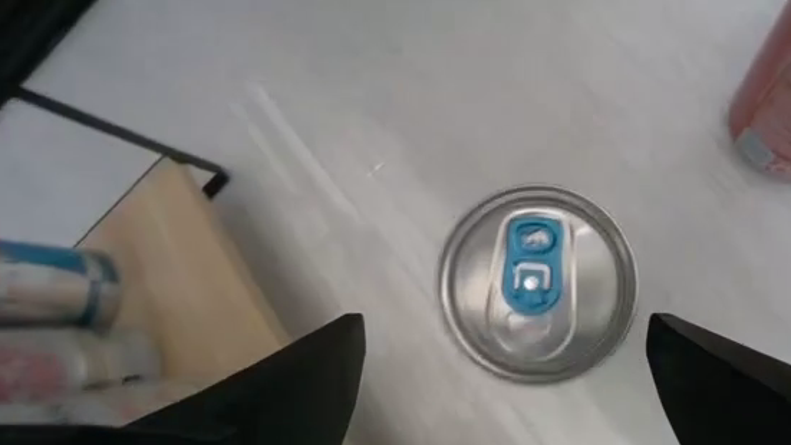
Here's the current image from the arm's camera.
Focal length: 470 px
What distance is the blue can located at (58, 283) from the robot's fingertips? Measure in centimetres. 26.9 cm
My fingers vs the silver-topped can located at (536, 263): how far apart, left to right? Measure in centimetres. 3.1 cm right
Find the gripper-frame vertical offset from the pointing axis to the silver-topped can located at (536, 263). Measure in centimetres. 3.7 cm down
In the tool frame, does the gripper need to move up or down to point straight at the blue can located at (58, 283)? down
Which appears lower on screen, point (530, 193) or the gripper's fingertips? the gripper's fingertips
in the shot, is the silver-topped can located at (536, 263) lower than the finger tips no
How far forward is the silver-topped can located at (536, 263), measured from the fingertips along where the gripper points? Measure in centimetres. 13.9 cm
